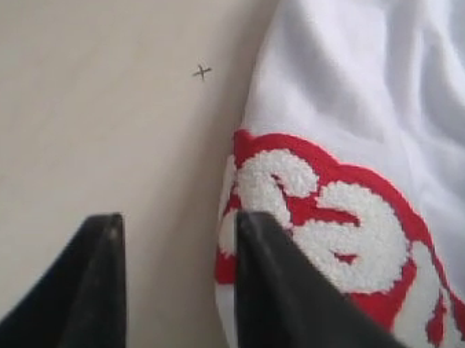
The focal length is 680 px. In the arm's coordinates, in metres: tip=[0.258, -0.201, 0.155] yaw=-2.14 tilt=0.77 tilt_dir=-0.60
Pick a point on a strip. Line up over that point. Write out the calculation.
Strip: at (340, 223)
Where the gripper would land: (161, 325)
Gap right in the image ≈ 0.059 m
Gap up in the image ≈ 0.030 m
Image right, in the arm's axes = (cos(yaw), sin(yaw)) = (cos(-2.14), sin(-2.14)) = (-0.539, -0.842)
Image up, in the arm's axes = (-sin(yaw), cos(yaw)) = (0.842, -0.539)
Move = gap right × image right + gap up × image up = 0.059 × (-0.539, -0.842) + 0.030 × (0.842, -0.539) = (-0.007, -0.066) m
Target = tip + move = (0.258, -0.201) + (-0.007, -0.066) = (0.251, -0.267) m
Length of the move = √((-0.007)² + (-0.066)²) = 0.066 m
Lined up before the move (within 0.02 m)? 0.066 ≥ 0.02, so no
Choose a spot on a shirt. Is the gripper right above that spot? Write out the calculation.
Shirt: at (450, 30)
Where the gripper would land: (161, 325)
Gap right in the image ≈ 0.126 m
Gap up in the image ≈ 0.124 m
Image right, in the arm's axes = (cos(yaw), sin(yaw)) = (cos(-2.14), sin(-2.14)) = (-0.539, -0.842)
Image up, in the arm's axes = (-sin(yaw), cos(yaw)) = (0.842, -0.539)
Move = gap right × image right + gap up × image up = 0.126 × (-0.539, -0.842) + 0.124 × (0.842, -0.539) = (0.036, -0.173) m
Target = tip + move = (0.258, -0.201) + (0.036, -0.173) = (0.294, -0.374) m
Length of the move = √(0.036² + (-0.173)²) = 0.177 m
Lined up (within 0.02 m)? 0.177 ≥ 0.02, so no
